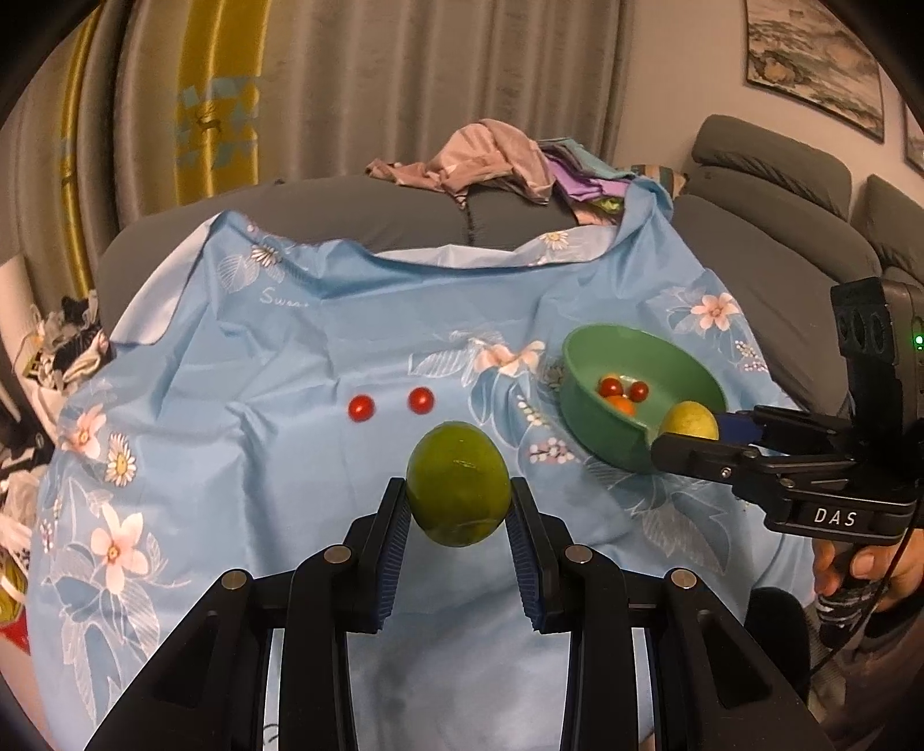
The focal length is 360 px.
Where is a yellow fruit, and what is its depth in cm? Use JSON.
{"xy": [688, 418], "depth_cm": 14.6}
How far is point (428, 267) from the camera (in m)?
0.628
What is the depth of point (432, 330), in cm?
50.6
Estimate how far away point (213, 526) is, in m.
0.232
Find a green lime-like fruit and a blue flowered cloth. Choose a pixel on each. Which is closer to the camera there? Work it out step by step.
Green lime-like fruit: at (457, 473), depth ≈ 9.8 cm
Blue flowered cloth: at (209, 452), depth ≈ 26.4 cm
Depths: 9.8 < 26.4
Closer to the camera: green lime-like fruit
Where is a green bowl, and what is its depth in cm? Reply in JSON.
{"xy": [595, 350], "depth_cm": 42.4}
